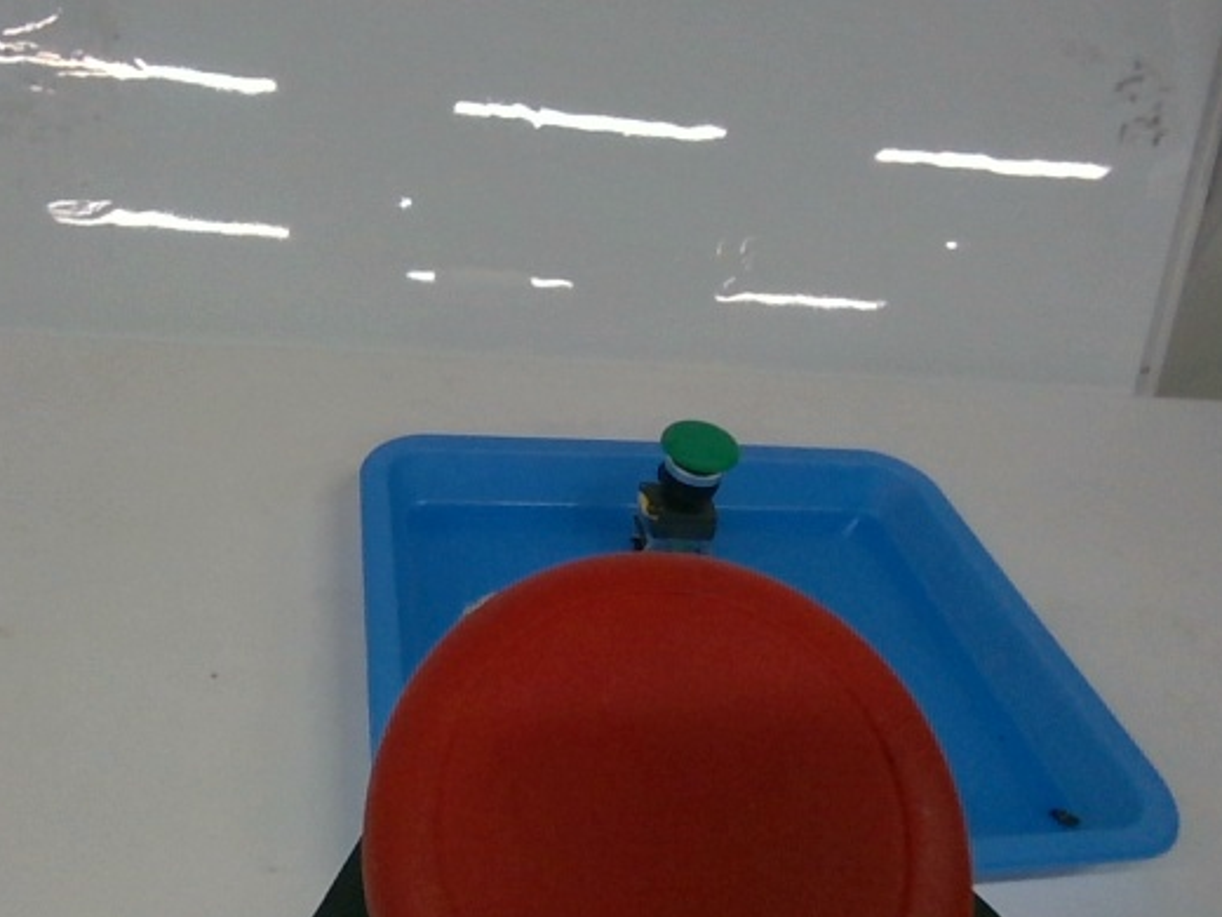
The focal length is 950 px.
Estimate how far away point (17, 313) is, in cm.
58.4
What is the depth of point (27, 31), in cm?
54.1
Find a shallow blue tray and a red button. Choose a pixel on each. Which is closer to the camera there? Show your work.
Shallow blue tray: pixel (468, 516), depth ≈ 49.0 cm
Red button: pixel (668, 817), depth ≈ 6.3 cm
Depths: 6.3 < 49.0
Closer to the camera: red button
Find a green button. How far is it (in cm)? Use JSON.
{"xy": [699, 445], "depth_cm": 44.3}
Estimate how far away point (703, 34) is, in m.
0.606
